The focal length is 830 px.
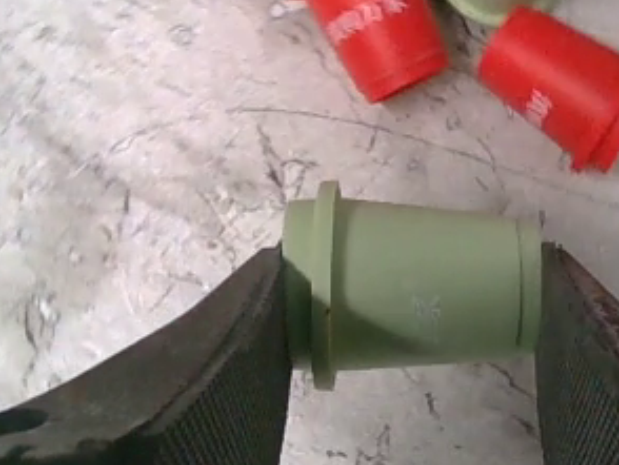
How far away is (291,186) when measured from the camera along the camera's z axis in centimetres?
22.6

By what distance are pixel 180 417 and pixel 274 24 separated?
17.0 centimetres

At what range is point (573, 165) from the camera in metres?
0.208

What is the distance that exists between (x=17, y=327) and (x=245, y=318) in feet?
0.418

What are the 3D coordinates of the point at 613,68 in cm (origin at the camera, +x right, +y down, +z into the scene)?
(7.7, -4.2, 20.0)

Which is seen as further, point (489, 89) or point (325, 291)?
point (489, 89)

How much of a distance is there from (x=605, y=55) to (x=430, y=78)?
0.050m

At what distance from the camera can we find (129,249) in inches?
8.80

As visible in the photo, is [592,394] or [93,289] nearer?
[592,394]

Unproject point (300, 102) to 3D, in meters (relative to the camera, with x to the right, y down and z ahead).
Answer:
(-0.002, -0.036, 0.230)

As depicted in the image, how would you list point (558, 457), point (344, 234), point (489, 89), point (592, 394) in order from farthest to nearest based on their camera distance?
1. point (489, 89)
2. point (344, 234)
3. point (558, 457)
4. point (592, 394)

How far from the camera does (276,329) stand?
12.8 centimetres

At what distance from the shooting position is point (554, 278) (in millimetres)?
125

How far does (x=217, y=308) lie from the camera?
0.115 metres

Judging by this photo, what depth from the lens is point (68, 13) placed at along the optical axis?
234mm

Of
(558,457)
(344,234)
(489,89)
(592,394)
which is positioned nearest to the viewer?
(592,394)

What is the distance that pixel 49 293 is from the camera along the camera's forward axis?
0.728ft

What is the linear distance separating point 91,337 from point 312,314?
10.3 cm

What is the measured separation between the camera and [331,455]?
0.215m

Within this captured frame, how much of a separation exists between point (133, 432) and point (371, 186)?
6.19 inches

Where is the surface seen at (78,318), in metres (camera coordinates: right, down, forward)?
(-0.057, 0.021, 0.221)

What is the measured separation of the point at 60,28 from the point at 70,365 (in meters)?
0.090

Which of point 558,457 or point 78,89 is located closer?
point 558,457
